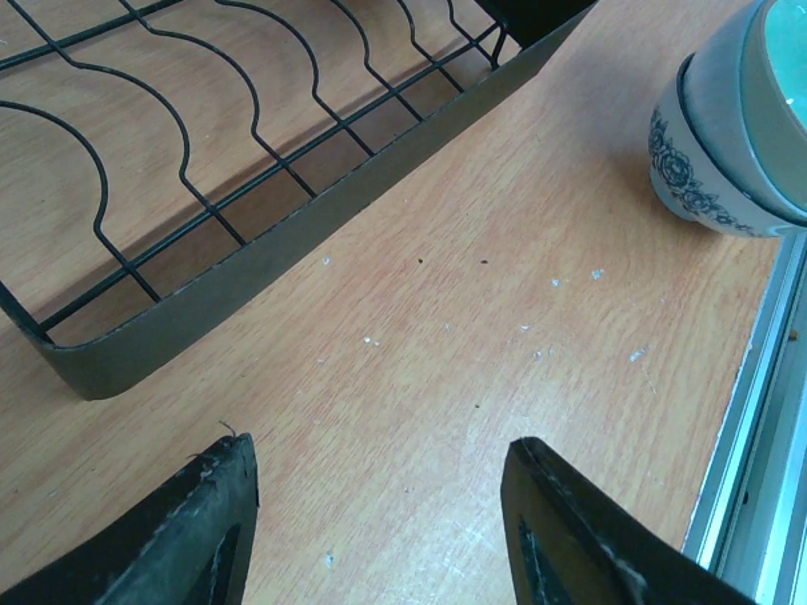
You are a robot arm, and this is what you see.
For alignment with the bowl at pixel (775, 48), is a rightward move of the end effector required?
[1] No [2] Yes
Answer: [2]
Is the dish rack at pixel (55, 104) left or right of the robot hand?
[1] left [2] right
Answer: [1]
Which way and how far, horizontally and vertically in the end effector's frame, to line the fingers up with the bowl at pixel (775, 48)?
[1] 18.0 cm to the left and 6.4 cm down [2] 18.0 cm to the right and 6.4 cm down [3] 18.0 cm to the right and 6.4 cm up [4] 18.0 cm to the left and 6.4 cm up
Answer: [3]
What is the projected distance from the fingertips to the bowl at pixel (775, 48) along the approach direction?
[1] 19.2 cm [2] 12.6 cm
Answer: [1]
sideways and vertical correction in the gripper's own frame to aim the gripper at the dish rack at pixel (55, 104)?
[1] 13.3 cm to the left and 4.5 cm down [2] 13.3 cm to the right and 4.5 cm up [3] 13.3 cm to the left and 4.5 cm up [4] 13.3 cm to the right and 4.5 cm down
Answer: [3]
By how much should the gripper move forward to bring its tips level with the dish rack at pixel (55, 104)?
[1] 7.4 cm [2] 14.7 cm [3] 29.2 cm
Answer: [2]
